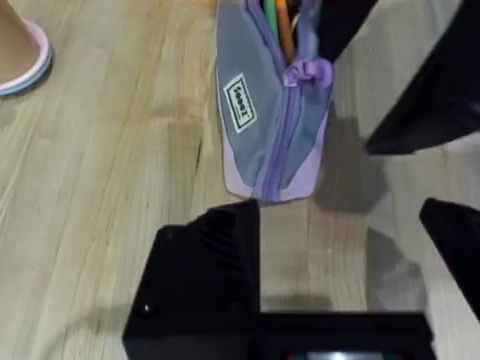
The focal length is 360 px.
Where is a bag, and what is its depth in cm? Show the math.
Position in the image: (271, 111)
Edge pixels: (275, 31), (275, 202)
Span in the image = 202 - 31 = 171 px
Real span: about 11.6 cm
Depth = focal length * real span / span in the image = 360 * 11.6 / 171 = 24.4 cm
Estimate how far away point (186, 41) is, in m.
0.347
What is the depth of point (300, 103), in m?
0.230
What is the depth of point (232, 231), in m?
0.123
